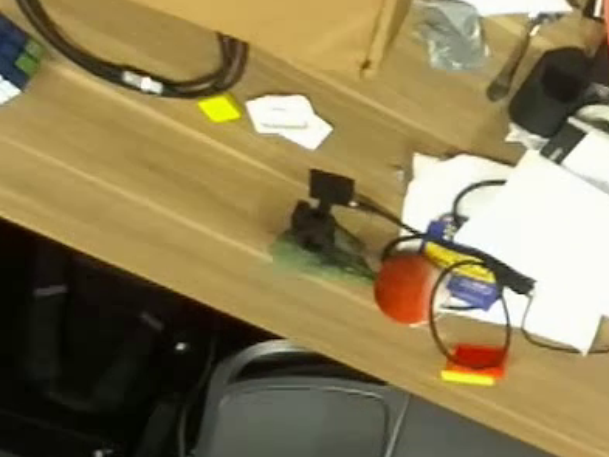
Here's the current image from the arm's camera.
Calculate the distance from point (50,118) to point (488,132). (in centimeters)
It's about 48.5 centimeters.
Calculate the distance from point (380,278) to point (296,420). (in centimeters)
It's about 90.6 centimeters.
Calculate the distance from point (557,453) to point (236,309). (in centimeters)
It's about 49.2 centimeters.
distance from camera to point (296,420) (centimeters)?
It's roughly 212.9 centimeters from the lens.
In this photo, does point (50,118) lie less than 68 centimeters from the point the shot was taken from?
No.
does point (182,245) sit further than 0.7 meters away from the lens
Yes.
